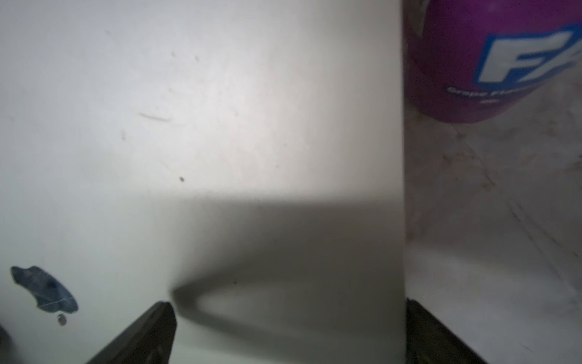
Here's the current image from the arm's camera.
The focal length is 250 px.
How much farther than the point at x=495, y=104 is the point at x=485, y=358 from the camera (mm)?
37 mm
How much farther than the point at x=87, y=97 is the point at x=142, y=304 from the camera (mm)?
36 mm
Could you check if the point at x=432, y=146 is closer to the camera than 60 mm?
No
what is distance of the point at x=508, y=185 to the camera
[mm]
141 mm
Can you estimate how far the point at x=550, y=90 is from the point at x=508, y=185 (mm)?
52 mm
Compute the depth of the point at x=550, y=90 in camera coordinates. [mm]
135 mm
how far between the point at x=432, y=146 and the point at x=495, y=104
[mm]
49 mm
